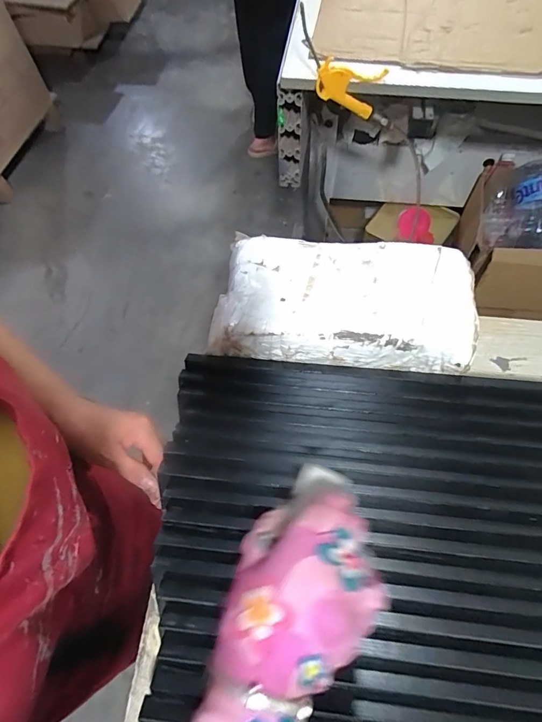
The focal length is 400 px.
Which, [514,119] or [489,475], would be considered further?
[514,119]

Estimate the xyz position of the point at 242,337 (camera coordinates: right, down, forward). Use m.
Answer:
(-0.027, -0.022, 0.378)

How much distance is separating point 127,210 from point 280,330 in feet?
6.20

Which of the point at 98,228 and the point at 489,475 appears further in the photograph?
the point at 98,228

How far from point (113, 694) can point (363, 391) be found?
1.20m

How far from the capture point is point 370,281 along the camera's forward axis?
0.37 m

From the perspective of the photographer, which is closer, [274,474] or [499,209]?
[274,474]

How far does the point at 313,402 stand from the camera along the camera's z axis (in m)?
0.39

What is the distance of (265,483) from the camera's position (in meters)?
0.35

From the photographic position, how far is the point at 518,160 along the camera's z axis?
1.13m

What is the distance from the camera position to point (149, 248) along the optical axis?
5.902 ft

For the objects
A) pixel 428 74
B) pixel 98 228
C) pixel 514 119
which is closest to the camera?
pixel 428 74

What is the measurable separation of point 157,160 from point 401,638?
7.899 ft

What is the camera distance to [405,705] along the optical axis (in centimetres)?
28.3

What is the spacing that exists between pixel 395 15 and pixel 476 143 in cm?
50.4

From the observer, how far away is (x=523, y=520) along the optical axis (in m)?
0.34

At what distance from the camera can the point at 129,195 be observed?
2.04 meters

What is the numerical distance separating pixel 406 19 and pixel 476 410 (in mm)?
862

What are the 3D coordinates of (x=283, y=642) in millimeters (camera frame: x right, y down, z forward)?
(7, 161, 229)

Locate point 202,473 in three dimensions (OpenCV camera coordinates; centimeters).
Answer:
(-6.2, 10.1, 36.0)

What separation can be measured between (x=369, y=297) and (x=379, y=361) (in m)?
0.06

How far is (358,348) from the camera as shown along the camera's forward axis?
37.0 centimetres

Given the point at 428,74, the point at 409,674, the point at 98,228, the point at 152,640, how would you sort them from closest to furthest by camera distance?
the point at 409,674 < the point at 152,640 < the point at 428,74 < the point at 98,228
